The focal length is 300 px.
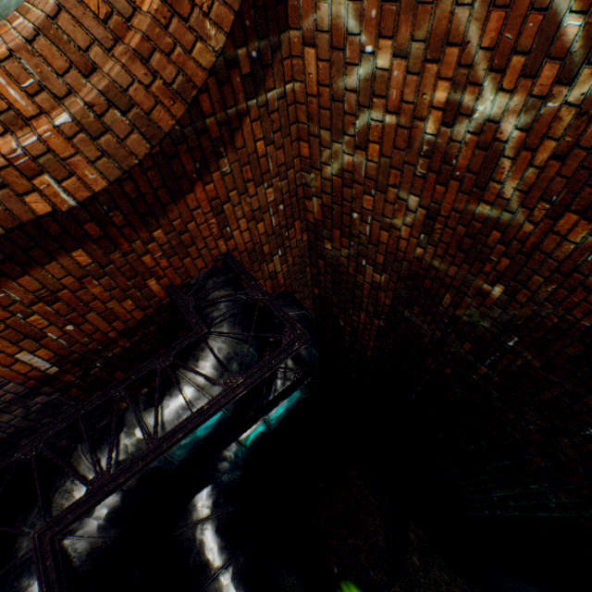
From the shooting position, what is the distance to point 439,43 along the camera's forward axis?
1622mm

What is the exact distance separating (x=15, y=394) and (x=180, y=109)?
269 centimetres

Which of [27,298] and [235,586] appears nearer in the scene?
[27,298]

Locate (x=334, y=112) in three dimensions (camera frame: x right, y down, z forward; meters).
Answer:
(0.30, -1.44, 2.32)

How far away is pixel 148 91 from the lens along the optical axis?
5.68 feet

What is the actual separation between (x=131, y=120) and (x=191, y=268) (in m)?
1.36

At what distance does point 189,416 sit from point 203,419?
4.0 inches

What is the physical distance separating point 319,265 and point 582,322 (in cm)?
263

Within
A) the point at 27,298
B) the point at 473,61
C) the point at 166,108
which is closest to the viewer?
the point at 473,61

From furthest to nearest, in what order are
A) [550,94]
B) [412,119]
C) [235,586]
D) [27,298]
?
1. [235,586]
2. [27,298]
3. [412,119]
4. [550,94]

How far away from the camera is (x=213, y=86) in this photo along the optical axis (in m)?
2.04

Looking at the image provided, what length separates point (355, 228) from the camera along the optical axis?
9.98 ft

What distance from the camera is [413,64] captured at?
1.77 m

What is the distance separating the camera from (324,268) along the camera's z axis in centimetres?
395

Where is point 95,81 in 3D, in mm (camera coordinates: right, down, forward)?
(-1123, -1200, 1659)

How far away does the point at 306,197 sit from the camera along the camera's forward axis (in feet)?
10.5

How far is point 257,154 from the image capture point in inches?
101

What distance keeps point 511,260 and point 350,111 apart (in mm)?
1592

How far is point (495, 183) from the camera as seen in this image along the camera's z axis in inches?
73.4

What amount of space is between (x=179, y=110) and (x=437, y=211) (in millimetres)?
1950

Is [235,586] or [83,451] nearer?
[83,451]

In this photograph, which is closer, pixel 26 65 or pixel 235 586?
pixel 26 65

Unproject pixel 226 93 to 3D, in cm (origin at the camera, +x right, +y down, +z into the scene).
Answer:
(-50, -145, 212)
